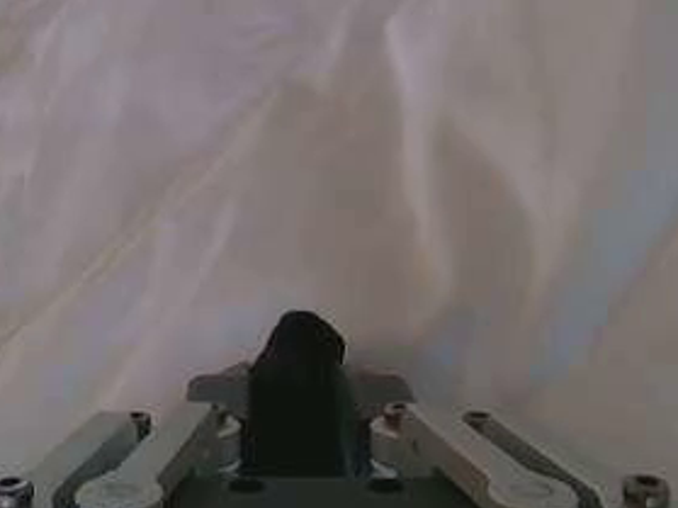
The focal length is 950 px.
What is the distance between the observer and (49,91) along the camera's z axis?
552mm

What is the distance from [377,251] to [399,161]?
0.105 feet

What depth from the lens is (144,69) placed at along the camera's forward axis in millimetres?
461

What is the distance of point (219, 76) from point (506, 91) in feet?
0.62

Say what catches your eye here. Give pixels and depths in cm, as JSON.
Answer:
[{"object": "duvet", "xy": [574, 23], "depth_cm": 24.2}]

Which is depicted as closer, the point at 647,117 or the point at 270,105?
the point at 647,117

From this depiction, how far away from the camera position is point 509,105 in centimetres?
24.6

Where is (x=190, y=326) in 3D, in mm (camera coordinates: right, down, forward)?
(-47, 23, 299)

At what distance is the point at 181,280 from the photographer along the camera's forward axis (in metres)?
0.32

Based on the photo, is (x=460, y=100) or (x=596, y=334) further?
(x=460, y=100)

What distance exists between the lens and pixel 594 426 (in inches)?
7.11

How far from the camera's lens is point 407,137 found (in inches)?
11.07

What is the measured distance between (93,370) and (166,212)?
0.232 ft

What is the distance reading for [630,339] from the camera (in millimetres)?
184

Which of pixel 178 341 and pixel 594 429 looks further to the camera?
pixel 178 341

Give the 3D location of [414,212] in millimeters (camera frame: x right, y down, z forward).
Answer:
(20, -11, 257)

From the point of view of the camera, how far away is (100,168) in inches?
17.19

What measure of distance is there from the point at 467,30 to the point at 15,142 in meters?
0.34
